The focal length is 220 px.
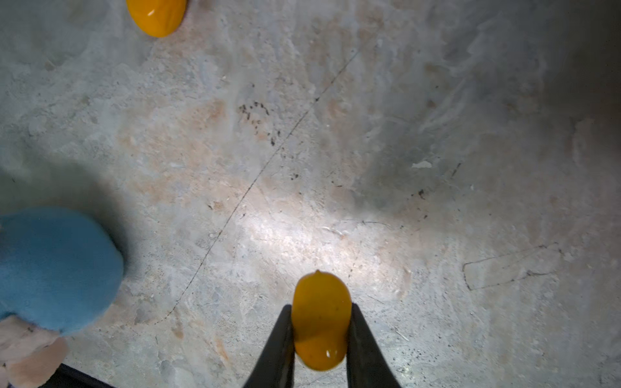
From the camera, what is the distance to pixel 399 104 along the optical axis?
0.419 ft

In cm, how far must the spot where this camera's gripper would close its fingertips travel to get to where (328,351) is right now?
2.0

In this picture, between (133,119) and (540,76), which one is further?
(133,119)

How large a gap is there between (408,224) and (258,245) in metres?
0.11

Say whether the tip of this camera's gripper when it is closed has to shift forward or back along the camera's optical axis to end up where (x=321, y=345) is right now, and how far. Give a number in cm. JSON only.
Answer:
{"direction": "back", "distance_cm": 2.0}

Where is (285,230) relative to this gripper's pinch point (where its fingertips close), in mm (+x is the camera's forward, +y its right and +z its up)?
(61, -22, 25)

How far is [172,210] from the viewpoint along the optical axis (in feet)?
0.55

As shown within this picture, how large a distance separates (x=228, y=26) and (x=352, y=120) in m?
0.09

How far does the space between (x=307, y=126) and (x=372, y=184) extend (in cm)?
5.4

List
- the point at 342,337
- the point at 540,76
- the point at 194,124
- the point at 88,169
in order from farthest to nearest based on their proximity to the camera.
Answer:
the point at 88,169
the point at 194,124
the point at 540,76
the point at 342,337

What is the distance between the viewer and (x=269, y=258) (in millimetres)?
163

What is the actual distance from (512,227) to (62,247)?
28.1 cm

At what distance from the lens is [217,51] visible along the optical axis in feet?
0.45

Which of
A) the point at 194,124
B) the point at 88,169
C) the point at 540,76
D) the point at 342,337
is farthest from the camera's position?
the point at 88,169

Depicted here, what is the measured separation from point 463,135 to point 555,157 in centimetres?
5.0

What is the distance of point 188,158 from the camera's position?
0.511 ft

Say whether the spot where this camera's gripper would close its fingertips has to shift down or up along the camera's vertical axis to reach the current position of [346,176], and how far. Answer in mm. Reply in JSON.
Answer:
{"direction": "up", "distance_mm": 60}

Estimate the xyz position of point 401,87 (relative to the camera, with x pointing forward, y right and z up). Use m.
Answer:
(0.126, 0.050, 0.056)

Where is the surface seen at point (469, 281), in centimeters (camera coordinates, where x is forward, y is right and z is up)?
(14.3, 10.1, -5.5)

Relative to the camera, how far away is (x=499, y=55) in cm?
11.5

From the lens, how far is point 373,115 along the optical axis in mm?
131

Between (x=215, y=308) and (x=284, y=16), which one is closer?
(x=284, y=16)

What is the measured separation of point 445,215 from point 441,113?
5.8 centimetres

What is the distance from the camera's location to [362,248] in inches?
5.90

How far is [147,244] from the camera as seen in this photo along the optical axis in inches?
6.99

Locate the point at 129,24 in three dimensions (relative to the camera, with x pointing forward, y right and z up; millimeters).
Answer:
(142, -122, 102)
